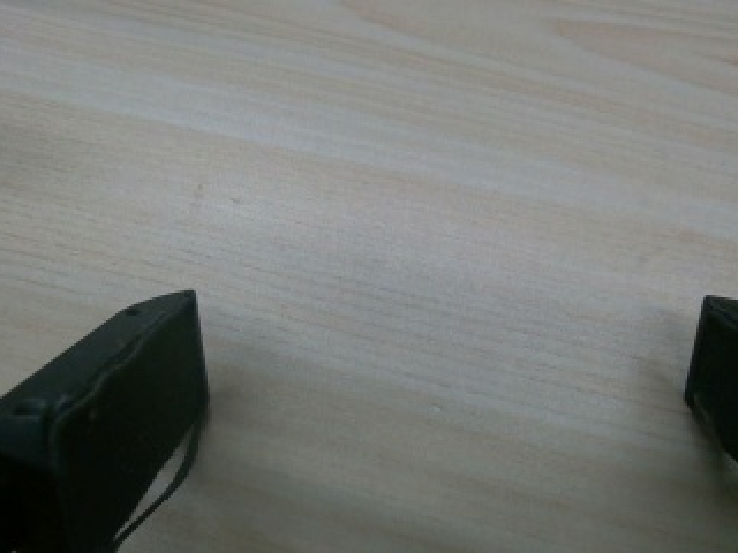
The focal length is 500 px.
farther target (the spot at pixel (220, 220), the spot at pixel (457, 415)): The spot at pixel (220, 220).
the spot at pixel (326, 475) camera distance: 9 centimetres.
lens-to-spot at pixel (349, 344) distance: 10 centimetres.
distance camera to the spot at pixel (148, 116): 14 centimetres.
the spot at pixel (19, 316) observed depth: 11 centimetres.
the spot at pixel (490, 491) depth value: 9 centimetres.
